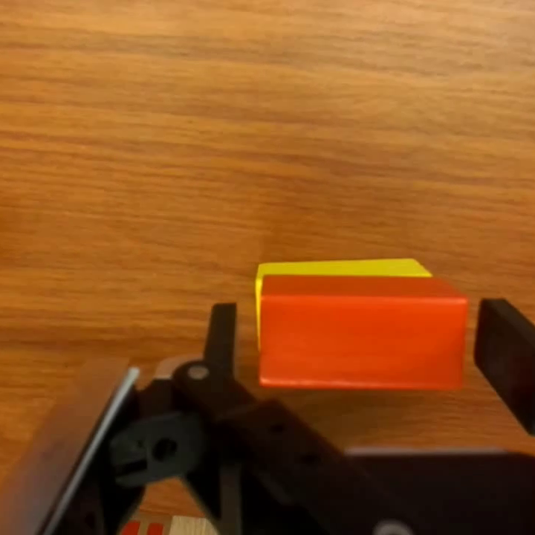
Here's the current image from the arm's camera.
(1) real length of the orange block @ column 362, row 339? Use centimetres.
Solution: 5.5
(2) Tell me if the orange block @ column 362, row 339 is wider than 5 centimeters. Reply YES or NO.
Solution: NO
(3) Along the viewing direction, how far away is the orange block @ column 362, row 339? Use centimetres.
Solution: 14.6
